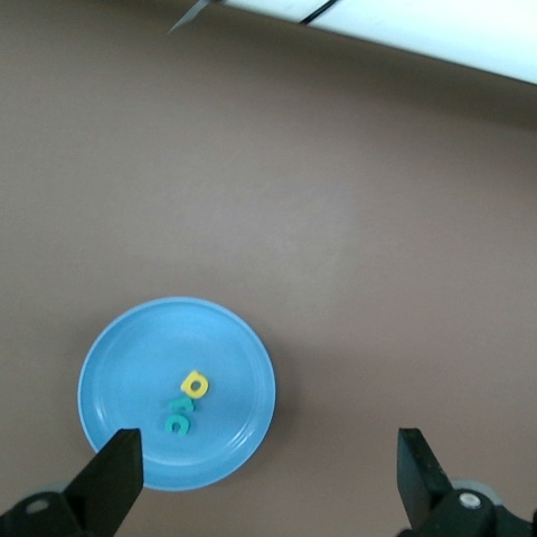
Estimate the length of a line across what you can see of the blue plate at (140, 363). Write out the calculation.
Physical size ≈ 19.8 cm
Edge pixels: (100, 335), (257, 448)
Size in pixels = √((257 − 100)² + (448 − 335)²) = 193 px
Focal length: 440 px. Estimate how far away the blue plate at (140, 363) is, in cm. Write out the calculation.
Depth = focal length × physical size ÷ size in pixels = 440 × 19.8 ÷ 193 = 45.1 cm
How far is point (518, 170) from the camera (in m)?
0.51
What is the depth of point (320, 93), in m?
0.48
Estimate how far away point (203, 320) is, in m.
0.46
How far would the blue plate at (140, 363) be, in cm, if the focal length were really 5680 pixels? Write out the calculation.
Depth = focal length × physical size ÷ size in pixels = 5680 × 19.8 ÷ 193 = 582.7 cm
